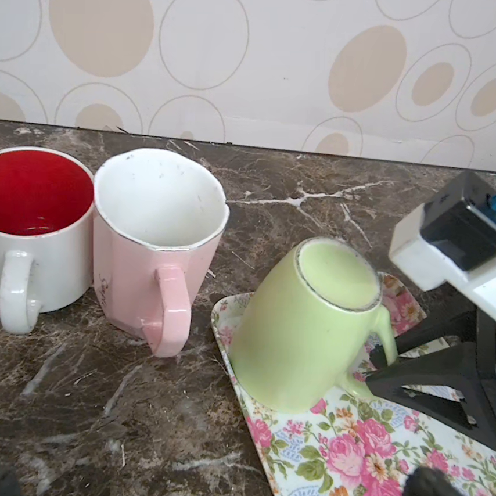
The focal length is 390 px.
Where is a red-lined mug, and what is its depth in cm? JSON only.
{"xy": [24, 190], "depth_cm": 29.2}
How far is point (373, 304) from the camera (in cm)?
23.3
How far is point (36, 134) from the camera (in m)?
0.42
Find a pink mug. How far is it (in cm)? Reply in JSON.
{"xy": [159, 222], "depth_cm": 28.5}
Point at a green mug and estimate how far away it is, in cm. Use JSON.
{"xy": [314, 311], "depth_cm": 23.1}
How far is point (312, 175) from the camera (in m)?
0.50
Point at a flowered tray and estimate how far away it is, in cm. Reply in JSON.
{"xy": [341, 454], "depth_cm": 27.8}
